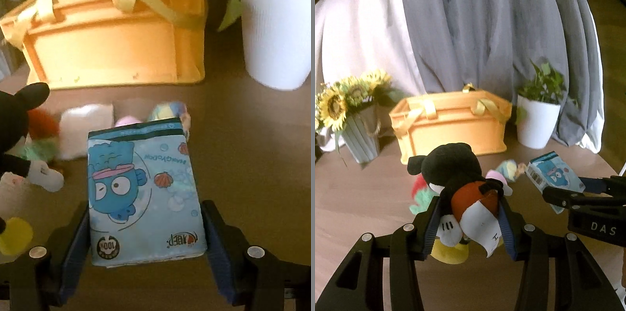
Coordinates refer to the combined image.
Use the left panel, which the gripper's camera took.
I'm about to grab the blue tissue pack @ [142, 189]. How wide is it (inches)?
1.9 in.

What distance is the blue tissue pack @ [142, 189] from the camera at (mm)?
104 mm.

